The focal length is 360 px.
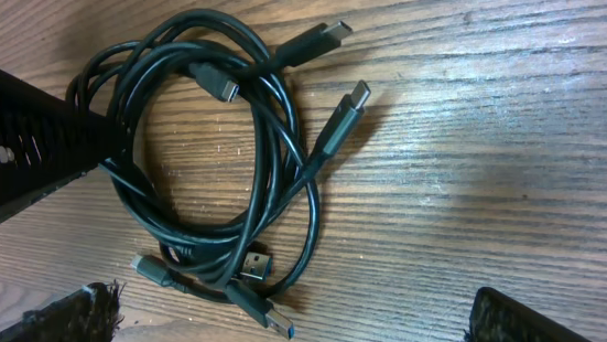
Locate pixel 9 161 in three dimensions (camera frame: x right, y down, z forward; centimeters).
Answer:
(-11.1, -0.4, 13.2)

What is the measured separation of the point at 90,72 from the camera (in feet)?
0.670

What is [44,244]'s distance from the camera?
0.260m

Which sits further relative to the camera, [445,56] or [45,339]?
[445,56]

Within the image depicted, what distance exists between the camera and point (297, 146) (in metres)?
0.156

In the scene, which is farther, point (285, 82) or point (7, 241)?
point (7, 241)

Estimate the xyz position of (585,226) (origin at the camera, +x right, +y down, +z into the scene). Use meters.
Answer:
(0.100, 0.020, 0.126)

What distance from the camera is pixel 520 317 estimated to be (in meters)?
0.076

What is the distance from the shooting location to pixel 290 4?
0.168 metres

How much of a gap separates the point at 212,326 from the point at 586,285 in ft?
0.571

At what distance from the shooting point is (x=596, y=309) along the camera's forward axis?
0.414 feet

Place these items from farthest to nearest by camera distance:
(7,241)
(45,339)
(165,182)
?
1. (7,241)
2. (165,182)
3. (45,339)

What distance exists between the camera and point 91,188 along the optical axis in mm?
234

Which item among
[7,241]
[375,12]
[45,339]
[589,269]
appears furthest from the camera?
[7,241]

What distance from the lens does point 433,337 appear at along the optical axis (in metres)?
0.149

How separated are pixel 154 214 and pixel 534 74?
18.8 cm

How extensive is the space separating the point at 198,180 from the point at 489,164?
142 mm

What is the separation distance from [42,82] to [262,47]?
188 mm

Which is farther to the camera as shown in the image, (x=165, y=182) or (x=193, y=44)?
(x=165, y=182)

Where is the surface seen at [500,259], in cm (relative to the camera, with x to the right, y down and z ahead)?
(7.6, 3.4, 13.8)

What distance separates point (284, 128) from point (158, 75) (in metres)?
0.085

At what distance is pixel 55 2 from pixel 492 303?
303mm

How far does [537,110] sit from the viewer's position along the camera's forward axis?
0.130 meters
